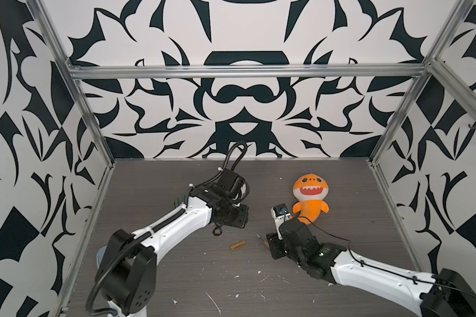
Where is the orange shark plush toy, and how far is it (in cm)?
(310, 190), 103.0 cm
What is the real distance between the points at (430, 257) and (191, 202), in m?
0.859
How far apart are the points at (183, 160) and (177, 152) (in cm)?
4.3
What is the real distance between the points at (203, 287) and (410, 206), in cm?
82.3
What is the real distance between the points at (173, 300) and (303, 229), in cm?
47.0
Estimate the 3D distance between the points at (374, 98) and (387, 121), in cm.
14.6
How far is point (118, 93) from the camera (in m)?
1.051
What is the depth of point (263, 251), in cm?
96.8
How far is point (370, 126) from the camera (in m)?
1.172
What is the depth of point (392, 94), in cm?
105.3
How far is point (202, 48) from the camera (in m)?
0.922
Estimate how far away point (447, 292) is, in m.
0.483
